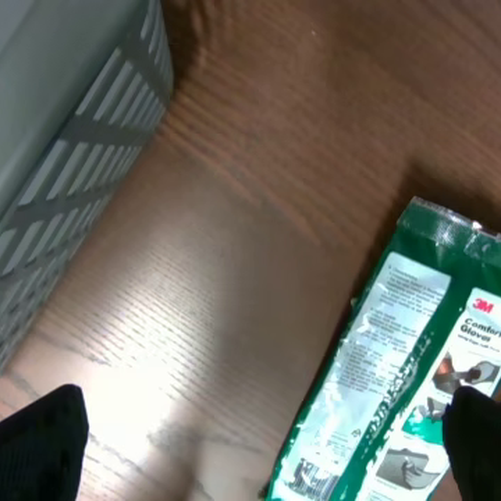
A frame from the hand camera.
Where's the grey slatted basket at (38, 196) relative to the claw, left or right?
left
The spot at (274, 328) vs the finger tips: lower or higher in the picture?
higher
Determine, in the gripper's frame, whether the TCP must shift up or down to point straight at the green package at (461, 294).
down
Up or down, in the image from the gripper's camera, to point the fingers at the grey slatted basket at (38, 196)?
up
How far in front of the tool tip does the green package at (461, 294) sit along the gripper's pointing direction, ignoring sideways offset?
22.3 cm
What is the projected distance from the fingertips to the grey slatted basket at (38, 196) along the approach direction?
9.8 cm
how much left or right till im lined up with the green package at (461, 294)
15.1 cm right
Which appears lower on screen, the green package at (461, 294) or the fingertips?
the fingertips
